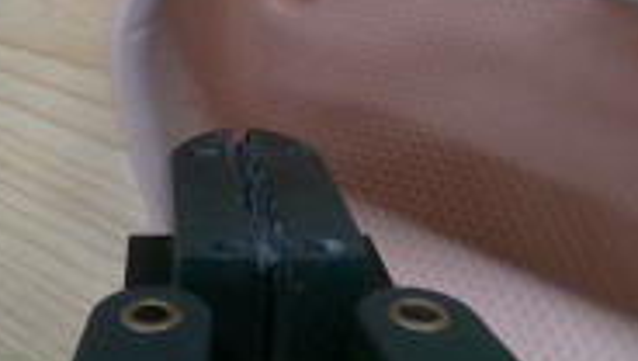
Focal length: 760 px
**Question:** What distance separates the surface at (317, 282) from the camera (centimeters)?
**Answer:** The camera is 7.9 centimeters from the surface at (317, 282).

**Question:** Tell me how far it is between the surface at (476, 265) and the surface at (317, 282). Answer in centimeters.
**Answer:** It comes to 5.6 centimeters.

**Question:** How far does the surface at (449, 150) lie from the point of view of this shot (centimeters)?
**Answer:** Its depth is about 14.3 centimeters.

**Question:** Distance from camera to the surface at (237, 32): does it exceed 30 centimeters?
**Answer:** no

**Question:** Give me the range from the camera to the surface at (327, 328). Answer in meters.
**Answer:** The camera is 0.080 meters from the surface at (327, 328).

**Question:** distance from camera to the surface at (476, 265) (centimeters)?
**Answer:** It's roughly 12.9 centimeters from the lens.

